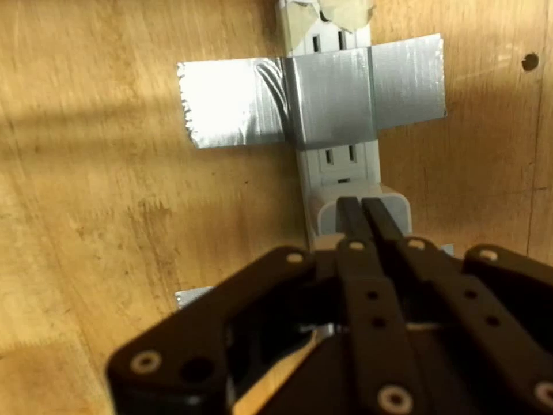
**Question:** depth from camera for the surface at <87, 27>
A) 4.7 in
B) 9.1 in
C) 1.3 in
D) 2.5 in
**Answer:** B)

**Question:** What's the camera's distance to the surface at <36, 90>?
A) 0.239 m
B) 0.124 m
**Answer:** A)

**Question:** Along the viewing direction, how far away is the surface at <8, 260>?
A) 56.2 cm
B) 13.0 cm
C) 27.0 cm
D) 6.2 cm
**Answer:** C)

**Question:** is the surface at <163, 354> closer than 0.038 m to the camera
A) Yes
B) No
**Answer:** B)

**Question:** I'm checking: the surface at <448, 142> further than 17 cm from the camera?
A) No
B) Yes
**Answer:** B)

